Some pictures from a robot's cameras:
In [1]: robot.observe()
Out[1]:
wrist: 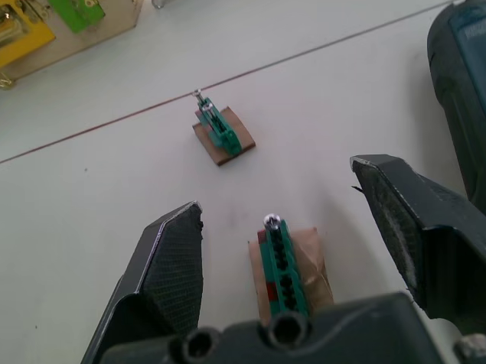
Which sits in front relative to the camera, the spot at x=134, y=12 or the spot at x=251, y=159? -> The spot at x=251, y=159
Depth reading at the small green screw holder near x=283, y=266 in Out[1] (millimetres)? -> 104 mm
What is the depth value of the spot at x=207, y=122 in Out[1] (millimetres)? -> 162 mm
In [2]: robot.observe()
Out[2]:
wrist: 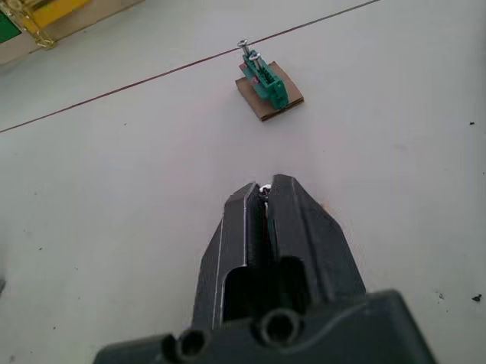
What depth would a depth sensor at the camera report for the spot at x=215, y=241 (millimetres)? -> 73 mm
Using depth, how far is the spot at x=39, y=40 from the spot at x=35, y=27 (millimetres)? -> 14 mm
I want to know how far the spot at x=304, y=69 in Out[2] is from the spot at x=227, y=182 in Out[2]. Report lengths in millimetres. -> 76 mm
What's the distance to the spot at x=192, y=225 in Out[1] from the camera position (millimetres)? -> 103 mm
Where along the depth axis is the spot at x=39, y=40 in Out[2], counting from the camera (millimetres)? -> 331 mm
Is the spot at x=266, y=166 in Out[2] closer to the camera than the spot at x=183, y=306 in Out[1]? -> Nope
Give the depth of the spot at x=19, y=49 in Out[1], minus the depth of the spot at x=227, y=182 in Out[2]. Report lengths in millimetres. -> 186 mm
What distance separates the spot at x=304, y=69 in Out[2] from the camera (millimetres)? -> 155 mm
